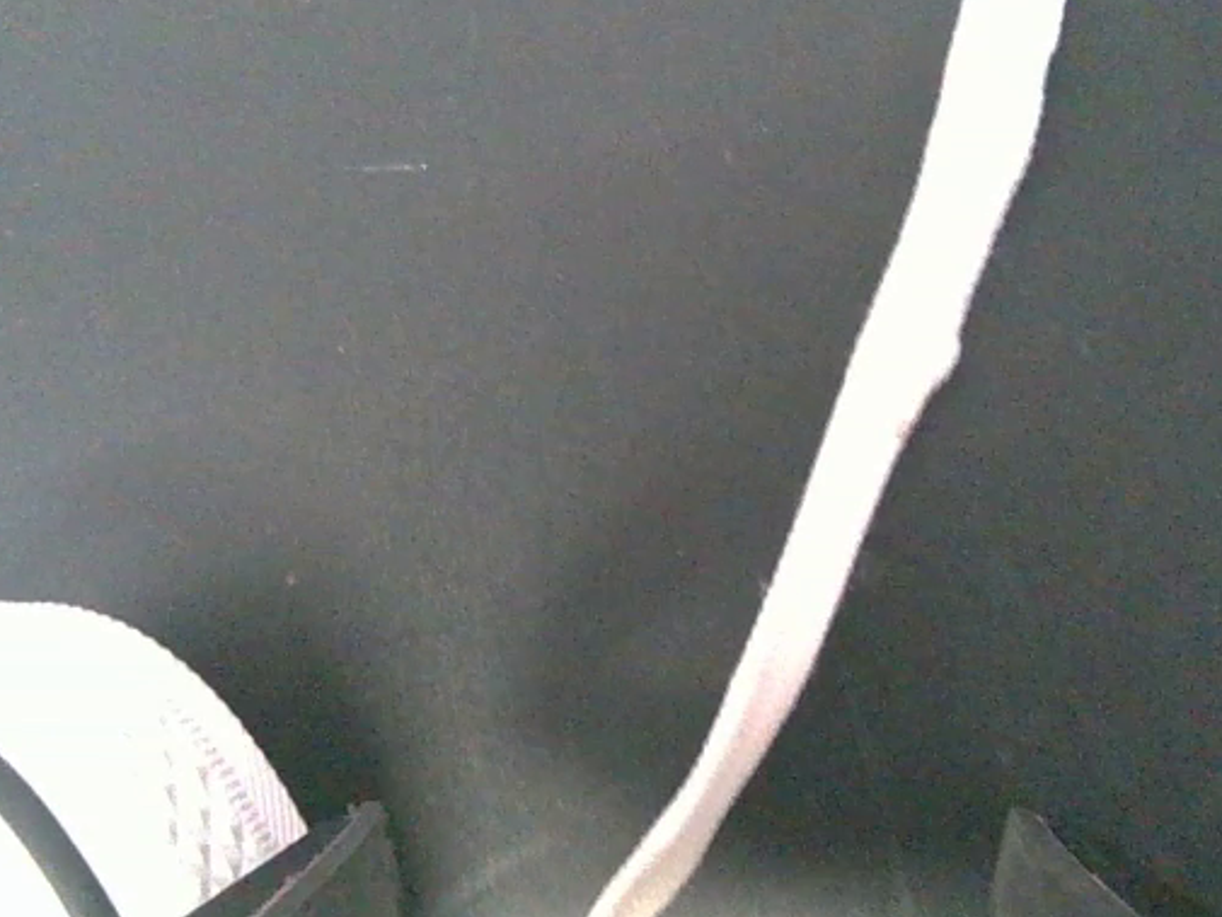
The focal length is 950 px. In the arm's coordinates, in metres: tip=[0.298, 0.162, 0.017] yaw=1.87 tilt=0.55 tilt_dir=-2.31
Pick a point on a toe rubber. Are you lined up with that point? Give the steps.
Toe rubber: pixel (35, 773)
Spot straight below the gripper: (735, 825)
Offset right in the picture ≈ -0.064 m
Offset up in the picture ≈ 0.009 m
Picture right, in the arm's axes = (cos(yaw), sin(yaw)) = (cos(1.87), sin(1.87)) = (-0.295, 0.956)
Picture up, in the arm's axes = (-sin(yaw), cos(yaw)) = (-0.956, -0.295)
Move = offset right × picture right + offset up × picture up = -0.064 × (-0.295, 0.956) + 0.009 × (-0.956, -0.295) = (0.010, -0.064) m
Goal = tip + move = (0.298, 0.162) + (0.010, -0.064) = (0.308, 0.098) m
Length of the move = √(0.010² + (-0.064)²) = 0.065 m
Lined up (within 0.02 m)? 0.065 ≥ 0.02, so no
